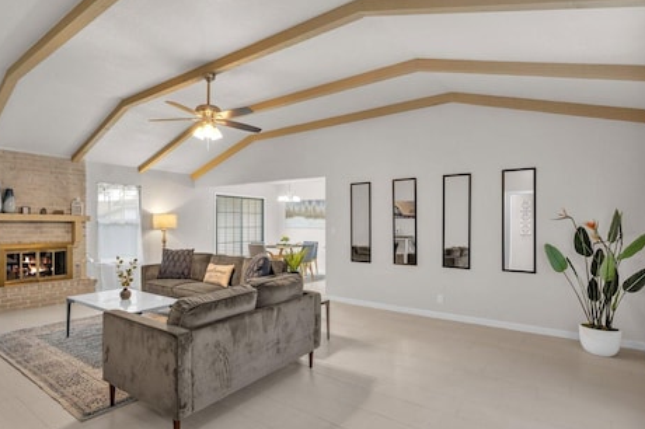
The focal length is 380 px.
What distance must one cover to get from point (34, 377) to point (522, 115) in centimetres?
596

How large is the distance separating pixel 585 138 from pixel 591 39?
2.02 m

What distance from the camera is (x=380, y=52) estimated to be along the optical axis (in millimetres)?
4094

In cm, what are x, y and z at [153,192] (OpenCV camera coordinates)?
(-358, -46, 770)

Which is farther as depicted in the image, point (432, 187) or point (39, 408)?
point (432, 187)

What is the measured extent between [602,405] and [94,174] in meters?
7.57

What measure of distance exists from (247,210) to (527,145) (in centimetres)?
692

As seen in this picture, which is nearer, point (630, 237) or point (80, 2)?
point (80, 2)

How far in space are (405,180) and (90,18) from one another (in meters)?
4.42

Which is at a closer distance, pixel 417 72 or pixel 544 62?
pixel 544 62

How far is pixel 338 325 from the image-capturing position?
16.5 feet

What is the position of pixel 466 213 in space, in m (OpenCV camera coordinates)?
(1.89, 0.00, 5.51)

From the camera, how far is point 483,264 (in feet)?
17.7

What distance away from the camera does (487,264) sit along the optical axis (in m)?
5.37

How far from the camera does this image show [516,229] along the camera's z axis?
520 cm

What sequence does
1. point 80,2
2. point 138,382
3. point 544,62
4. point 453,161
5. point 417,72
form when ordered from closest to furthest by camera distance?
point 138,382
point 80,2
point 544,62
point 417,72
point 453,161

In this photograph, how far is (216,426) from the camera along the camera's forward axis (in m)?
2.47

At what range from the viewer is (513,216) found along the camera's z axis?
5217 mm

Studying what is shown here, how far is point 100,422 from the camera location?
2.42m

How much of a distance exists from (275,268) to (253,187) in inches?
197

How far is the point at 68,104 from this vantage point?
5.02 meters

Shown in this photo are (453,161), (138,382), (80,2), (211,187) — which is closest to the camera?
(138,382)

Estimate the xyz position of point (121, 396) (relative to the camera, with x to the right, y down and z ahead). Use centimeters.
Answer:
(-159, 143, 280)
